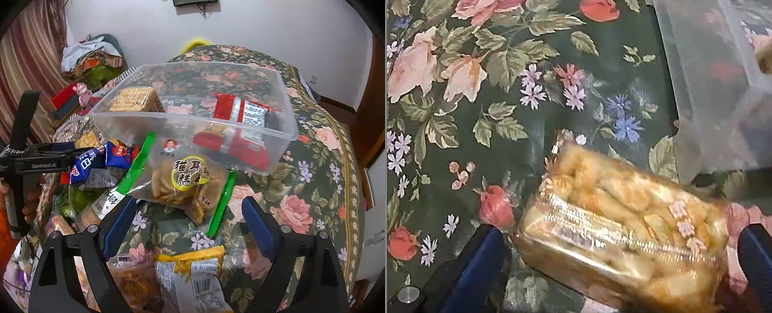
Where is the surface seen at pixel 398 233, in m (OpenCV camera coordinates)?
(-0.097, 0.041, 0.150)

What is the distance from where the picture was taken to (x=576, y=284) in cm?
11.7

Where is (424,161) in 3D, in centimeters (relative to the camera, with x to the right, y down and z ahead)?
(-8.4, 0.4, 16.1)

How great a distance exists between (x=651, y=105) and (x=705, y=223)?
0.255 ft

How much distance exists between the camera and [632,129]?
16.2cm

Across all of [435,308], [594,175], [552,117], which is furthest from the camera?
[552,117]

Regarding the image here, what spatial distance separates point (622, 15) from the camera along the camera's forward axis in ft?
0.64

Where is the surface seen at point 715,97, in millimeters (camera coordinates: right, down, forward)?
(49, -21, 109)

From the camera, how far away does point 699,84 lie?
0.12 meters

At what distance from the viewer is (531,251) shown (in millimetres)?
112

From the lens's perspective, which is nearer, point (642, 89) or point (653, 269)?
point (653, 269)

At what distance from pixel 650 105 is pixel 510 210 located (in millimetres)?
90

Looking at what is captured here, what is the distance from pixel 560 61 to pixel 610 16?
51mm

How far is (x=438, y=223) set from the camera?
14.1 cm

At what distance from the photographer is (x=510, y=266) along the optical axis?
126 mm

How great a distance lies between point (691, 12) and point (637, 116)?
6.0 cm

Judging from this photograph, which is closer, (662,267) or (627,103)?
(662,267)

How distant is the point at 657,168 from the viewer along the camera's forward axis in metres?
0.15

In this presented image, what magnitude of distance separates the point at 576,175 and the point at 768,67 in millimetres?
101

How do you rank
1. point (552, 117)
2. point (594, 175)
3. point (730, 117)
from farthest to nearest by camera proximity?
point (552, 117)
point (594, 175)
point (730, 117)

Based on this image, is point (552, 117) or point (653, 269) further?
point (552, 117)

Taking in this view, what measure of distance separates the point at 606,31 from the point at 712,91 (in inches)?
3.76

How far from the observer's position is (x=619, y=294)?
10.8 centimetres
